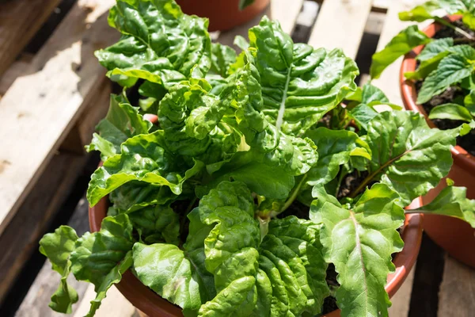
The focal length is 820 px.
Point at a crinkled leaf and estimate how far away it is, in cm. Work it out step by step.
Position in the image: (260, 124)
Edge pixels: (233, 74), (299, 173)
Size in the image = √((299 - 233)² + (173 - 74)²) = 119 px
Real size ≈ 10.4 cm
Distance = focal length × real size / size in the image = 820 × 10.4 / 119 = 71.7 cm
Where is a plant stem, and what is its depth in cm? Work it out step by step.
Position in the image: (292, 196)
Edge pixels: (275, 215), (306, 175)
Size in the image = √((306 - 275)² + (215 - 175)²) = 51 px
Real size ≈ 5.0 cm
Distance = focal length × real size / size in the image = 820 × 5.0 / 51 = 80.4 cm
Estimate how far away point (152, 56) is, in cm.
82.5
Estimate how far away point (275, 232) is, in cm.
75.4
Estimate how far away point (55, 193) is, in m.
1.106
